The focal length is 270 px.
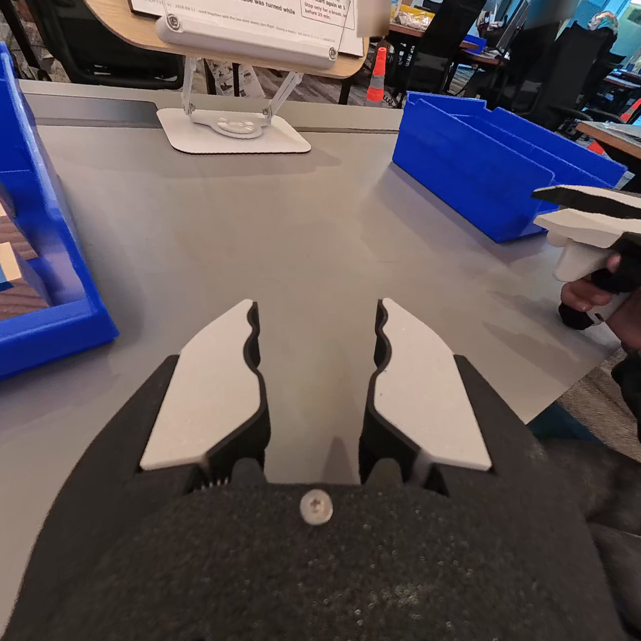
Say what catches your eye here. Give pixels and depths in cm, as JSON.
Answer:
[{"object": "bare grey table", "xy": [312, 222], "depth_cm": 33.7}, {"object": "blue bin", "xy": [59, 322], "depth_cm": 14.3}]

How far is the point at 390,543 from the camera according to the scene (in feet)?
0.147

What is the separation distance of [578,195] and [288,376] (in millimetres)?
311

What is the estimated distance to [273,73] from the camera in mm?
3545

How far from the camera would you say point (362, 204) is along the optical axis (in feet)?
1.282

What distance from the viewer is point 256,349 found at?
103 mm

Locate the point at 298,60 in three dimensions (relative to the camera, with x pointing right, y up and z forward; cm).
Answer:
(-2.8, 33.1, 34.2)

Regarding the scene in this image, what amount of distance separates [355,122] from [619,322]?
0.624 metres

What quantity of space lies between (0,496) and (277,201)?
13.57 inches

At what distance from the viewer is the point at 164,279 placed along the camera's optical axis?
0.238 m

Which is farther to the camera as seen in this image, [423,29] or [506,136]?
[423,29]

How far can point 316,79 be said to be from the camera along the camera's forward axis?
3.765 metres

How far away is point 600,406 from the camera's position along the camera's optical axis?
1.153 meters

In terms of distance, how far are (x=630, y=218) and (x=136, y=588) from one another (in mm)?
384

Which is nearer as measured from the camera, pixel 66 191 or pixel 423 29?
pixel 66 191

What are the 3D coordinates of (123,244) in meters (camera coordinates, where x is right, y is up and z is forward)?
(-0.187, 0.072, 0.255)

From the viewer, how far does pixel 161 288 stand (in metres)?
0.231

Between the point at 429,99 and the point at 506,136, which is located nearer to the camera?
the point at 429,99
